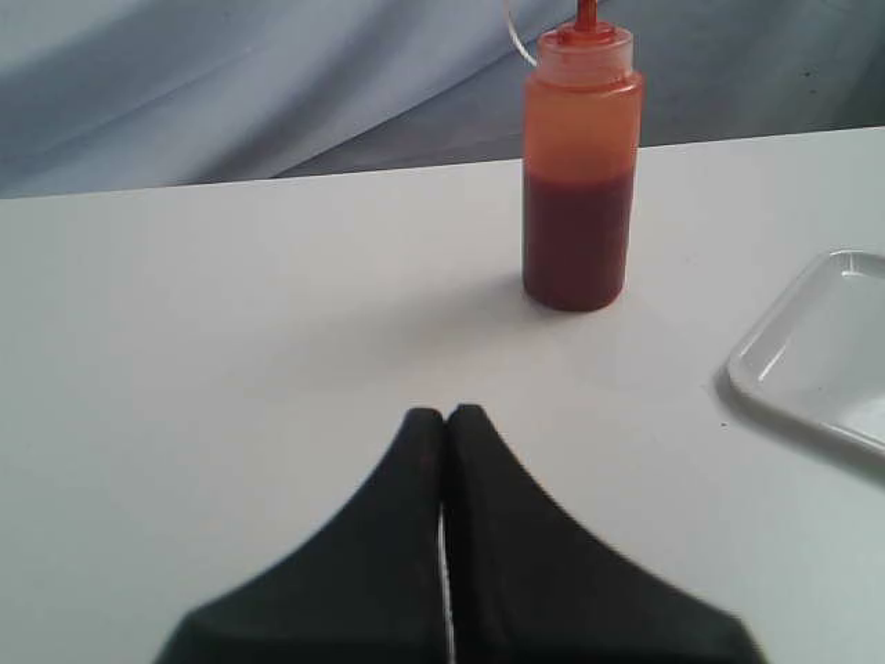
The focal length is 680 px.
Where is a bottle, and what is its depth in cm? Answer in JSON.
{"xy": [585, 86], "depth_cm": 38.0}
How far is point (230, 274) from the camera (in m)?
0.537
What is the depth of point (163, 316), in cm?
49.2
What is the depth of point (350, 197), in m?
0.645
